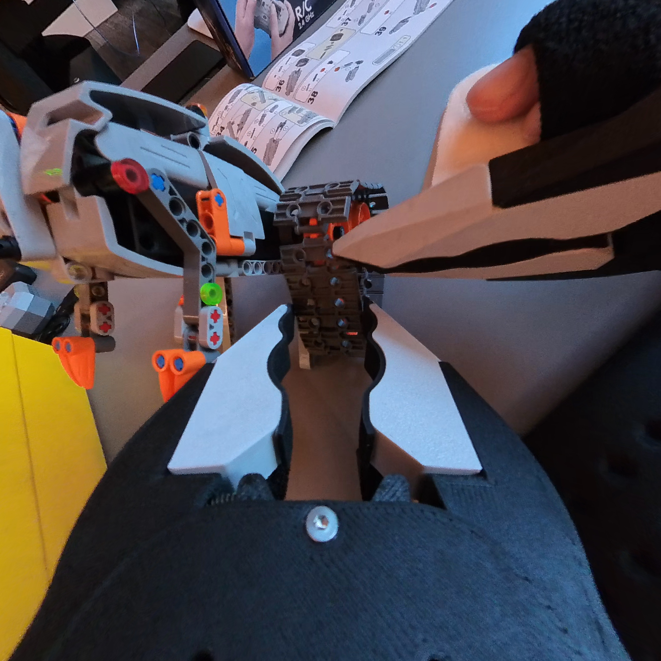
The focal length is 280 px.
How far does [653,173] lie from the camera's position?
61 millimetres

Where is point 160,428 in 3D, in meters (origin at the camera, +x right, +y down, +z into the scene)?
(-0.044, 0.025, 0.072)

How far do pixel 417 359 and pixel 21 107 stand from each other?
1891 millimetres

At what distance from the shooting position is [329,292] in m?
0.138

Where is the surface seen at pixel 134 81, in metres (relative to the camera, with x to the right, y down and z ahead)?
(-0.297, -0.376, 0.419)

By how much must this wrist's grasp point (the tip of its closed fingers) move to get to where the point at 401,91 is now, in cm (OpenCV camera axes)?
(6.5, -20.0, 9.6)

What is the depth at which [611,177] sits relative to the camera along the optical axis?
62 mm

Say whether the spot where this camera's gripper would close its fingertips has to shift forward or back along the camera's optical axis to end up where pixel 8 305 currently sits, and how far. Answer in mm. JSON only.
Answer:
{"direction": "forward", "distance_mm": 101}

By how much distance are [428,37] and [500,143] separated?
0.915ft

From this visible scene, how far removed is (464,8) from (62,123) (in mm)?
363

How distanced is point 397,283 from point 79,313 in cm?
17.2

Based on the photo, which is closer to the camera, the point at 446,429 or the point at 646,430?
the point at 446,429

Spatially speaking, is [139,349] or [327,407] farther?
[139,349]

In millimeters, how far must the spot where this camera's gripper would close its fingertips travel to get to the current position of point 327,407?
71

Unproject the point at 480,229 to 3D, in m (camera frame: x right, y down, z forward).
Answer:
(0.046, -0.031, 0.085)

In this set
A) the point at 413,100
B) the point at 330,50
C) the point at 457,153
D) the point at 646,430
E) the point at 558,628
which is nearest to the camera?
the point at 558,628

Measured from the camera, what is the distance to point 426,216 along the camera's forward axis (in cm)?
8.9

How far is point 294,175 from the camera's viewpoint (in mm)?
256

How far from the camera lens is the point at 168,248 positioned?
9.7cm

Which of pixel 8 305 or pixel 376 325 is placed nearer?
pixel 376 325

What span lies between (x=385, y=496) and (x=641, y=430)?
136 millimetres

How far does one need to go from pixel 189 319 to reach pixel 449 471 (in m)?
0.092

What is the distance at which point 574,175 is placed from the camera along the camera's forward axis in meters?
0.063

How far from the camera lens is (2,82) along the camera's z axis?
3.422ft

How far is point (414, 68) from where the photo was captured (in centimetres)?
25.2

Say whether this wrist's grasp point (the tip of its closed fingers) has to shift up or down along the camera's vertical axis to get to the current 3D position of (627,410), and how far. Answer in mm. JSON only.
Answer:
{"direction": "down", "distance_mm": 50}

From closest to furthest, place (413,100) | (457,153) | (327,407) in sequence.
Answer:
(457,153) → (327,407) → (413,100)
